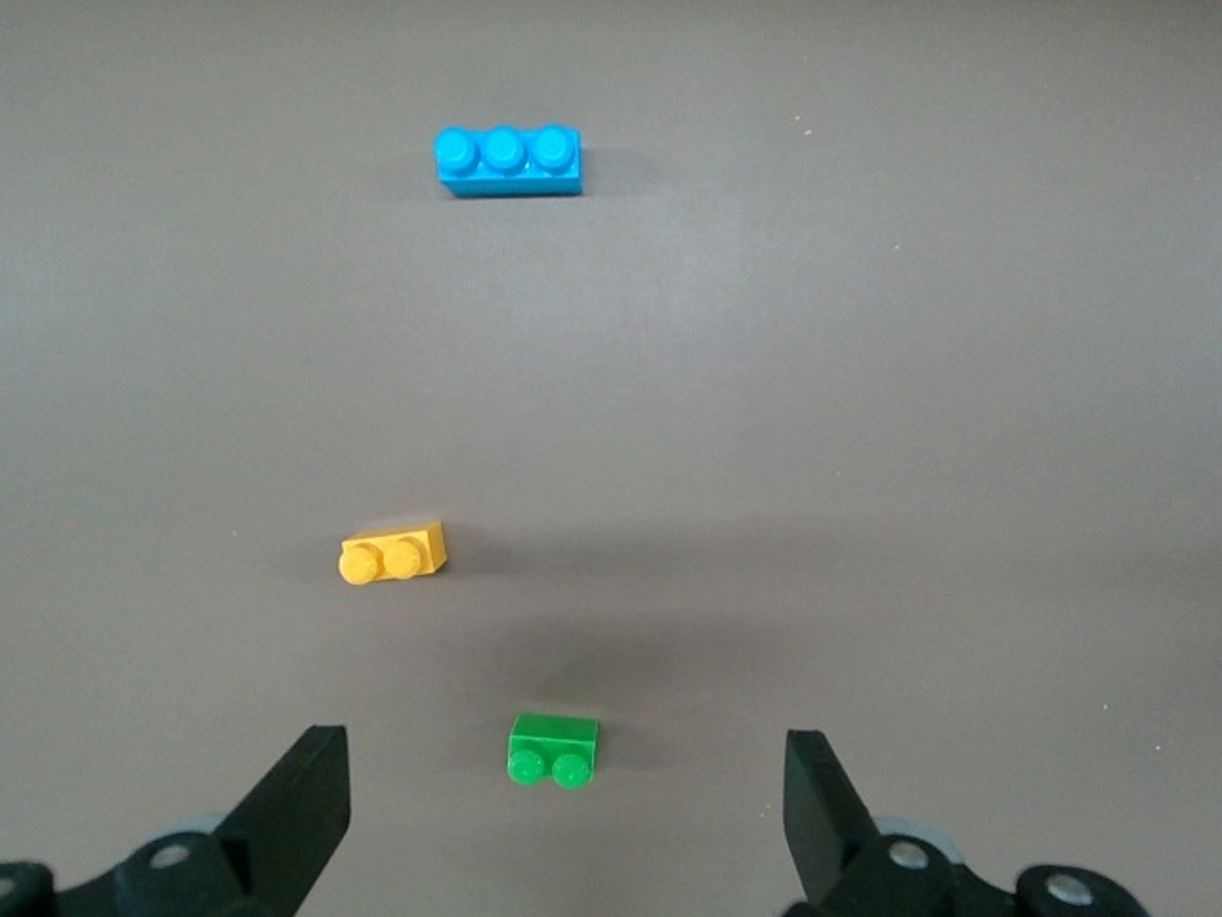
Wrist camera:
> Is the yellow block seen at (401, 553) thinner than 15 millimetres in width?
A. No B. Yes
A
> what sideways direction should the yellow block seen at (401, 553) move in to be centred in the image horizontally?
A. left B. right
B
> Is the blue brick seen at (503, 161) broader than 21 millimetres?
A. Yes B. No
A
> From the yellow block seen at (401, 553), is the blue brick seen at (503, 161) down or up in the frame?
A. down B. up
B
